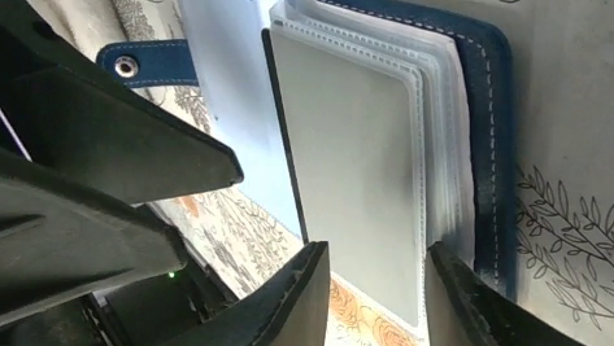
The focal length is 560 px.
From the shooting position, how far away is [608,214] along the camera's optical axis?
0.335 ft

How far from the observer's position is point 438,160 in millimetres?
126

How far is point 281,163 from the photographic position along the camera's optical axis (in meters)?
0.199

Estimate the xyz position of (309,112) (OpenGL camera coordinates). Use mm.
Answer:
(1, 18, -164)

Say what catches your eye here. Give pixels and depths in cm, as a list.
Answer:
- card holder (488, 138): 11.4 cm

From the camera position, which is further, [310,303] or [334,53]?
[334,53]

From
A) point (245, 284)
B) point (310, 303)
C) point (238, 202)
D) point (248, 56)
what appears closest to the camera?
point (310, 303)

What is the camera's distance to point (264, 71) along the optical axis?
0.179 m

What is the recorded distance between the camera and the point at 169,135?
0.188 meters

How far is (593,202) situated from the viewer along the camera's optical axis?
104 millimetres

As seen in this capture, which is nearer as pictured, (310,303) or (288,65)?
(310,303)

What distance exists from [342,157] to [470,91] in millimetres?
56

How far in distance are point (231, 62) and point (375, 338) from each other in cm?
12.1

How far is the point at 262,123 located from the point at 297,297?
0.348 feet

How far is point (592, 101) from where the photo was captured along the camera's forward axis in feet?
0.312

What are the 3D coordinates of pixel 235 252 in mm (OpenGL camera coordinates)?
(-42, -48, -345)

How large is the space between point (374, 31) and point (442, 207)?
0.044m

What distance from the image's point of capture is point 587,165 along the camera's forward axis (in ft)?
0.333
